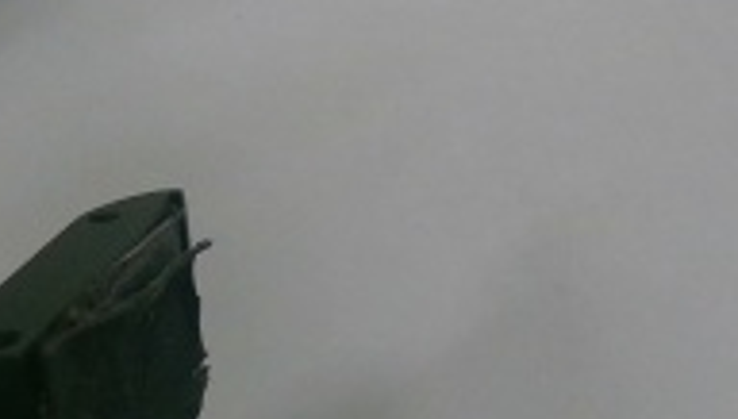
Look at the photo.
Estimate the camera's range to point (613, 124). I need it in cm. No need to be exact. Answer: 19 centimeters
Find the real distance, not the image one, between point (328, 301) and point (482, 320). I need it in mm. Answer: 29 millimeters
